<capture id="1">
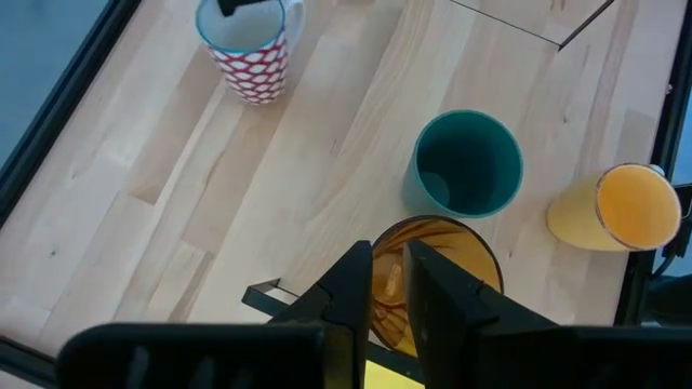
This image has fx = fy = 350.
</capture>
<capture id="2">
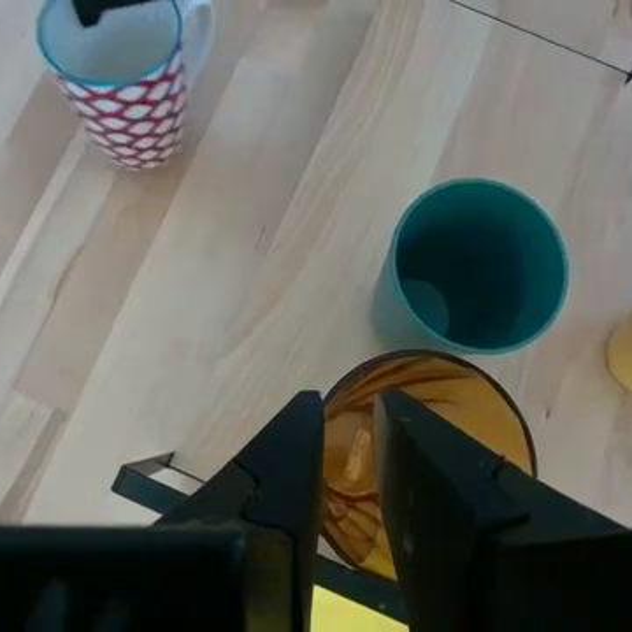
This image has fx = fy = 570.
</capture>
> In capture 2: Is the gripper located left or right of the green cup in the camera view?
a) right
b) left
b)
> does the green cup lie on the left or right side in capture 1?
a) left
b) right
b)
